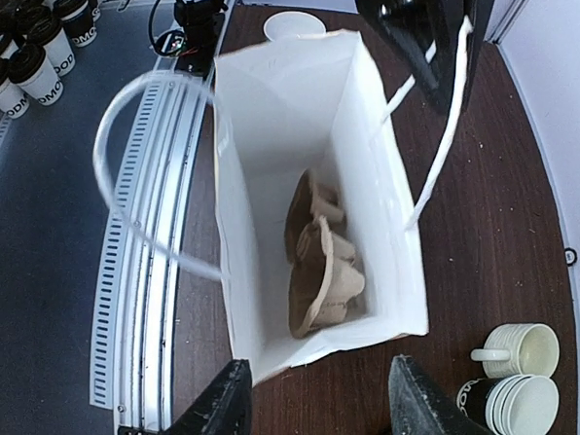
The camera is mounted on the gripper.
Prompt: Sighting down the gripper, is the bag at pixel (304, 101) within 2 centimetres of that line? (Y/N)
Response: N

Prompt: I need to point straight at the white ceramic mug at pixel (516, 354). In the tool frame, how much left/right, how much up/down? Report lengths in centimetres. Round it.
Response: right: 27, down: 25

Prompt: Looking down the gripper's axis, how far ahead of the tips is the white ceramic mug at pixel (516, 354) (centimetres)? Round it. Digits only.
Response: 18

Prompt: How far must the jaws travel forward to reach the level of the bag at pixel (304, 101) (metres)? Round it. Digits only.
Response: 0.21

